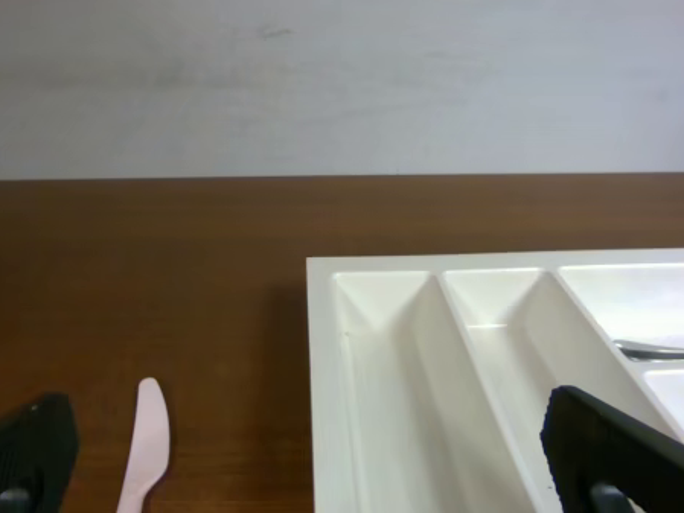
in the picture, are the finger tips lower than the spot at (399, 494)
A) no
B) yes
A)
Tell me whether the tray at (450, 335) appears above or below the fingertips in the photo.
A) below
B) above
B)
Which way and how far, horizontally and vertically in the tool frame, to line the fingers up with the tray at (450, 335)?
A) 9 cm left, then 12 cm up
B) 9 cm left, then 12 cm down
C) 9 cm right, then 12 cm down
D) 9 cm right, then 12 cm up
C)
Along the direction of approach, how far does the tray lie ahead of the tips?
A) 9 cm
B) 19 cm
B)
